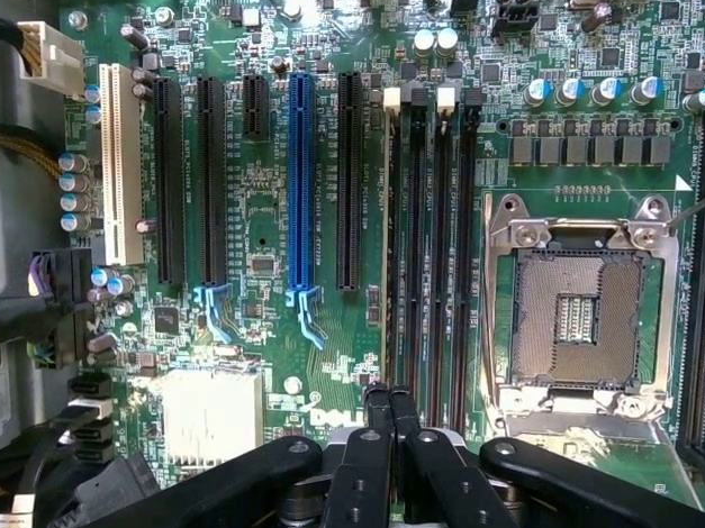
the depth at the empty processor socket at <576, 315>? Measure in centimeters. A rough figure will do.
18 centimeters.
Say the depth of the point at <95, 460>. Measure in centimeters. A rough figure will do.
21 centimeters.
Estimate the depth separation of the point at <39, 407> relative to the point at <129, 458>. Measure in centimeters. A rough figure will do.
4 centimeters.
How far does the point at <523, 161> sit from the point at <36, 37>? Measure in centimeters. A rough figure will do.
20 centimeters.
